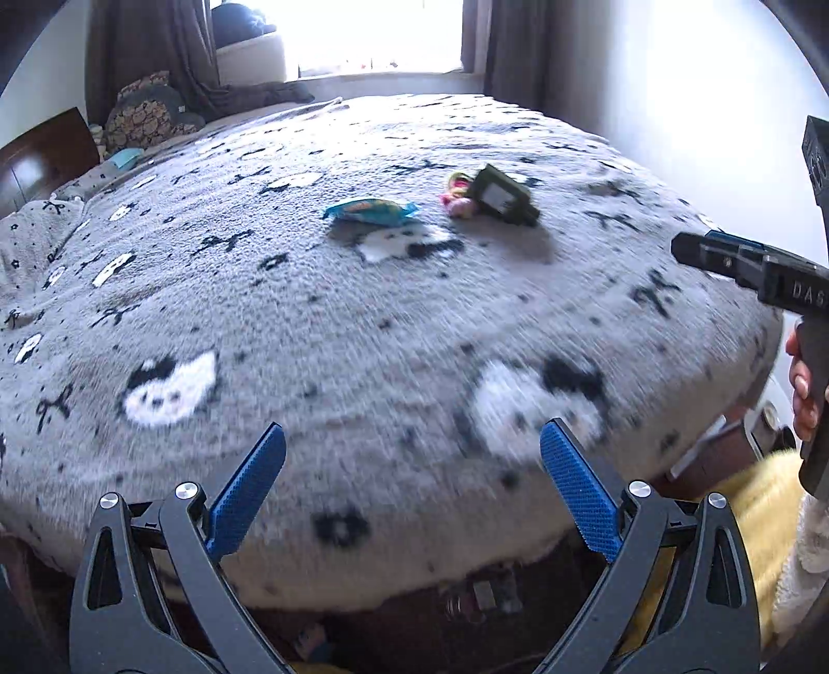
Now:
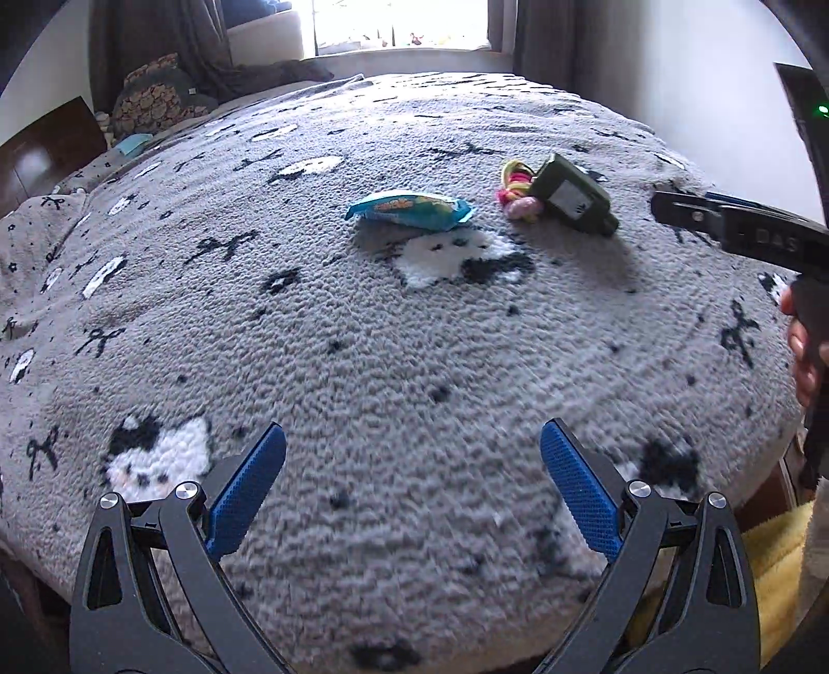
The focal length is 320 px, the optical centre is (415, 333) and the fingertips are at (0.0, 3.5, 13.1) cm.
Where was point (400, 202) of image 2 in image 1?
[363, 204]
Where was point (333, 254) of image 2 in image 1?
[313, 243]
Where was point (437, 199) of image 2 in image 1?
[391, 202]
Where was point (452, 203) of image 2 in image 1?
[403, 205]
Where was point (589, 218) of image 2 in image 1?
[514, 211]
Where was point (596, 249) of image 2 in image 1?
[520, 235]
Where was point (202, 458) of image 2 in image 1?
[211, 378]
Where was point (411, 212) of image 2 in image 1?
[371, 212]
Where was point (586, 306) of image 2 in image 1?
[504, 272]
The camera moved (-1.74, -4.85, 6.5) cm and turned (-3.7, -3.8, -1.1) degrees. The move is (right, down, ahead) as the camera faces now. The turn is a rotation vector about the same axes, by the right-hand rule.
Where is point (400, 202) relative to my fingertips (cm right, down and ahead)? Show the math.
Match in image 1: (363, 204)
Lens distortion: too large to triangulate
Depth by eye ≈ 21.6 cm
Right of the camera ≈ -1.0 cm
Down from the camera ≈ -9.4 cm
Offset = (right, down, depth) - fingertips = (-1.0, -9.4, 21.6) - (0.0, 3.5, 13.1) = (-1.0, -12.9, 8.5) cm
Would closing now pinch that exact spot? no
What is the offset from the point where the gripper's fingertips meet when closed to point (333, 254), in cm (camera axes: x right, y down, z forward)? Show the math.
Match in image 1: (313, 243)
Lens distortion: too large to triangulate
Depth by eye ≈ 22.1 cm
Right of the camera ≈ -5.9 cm
Down from the camera ≈ -5.7 cm
Offset = (right, down, depth) - fingertips = (-5.9, -5.7, 22.1) - (0.0, 3.5, 13.1) = (-5.9, -9.2, 9.0) cm
Would closing now pinch that exact spot? no
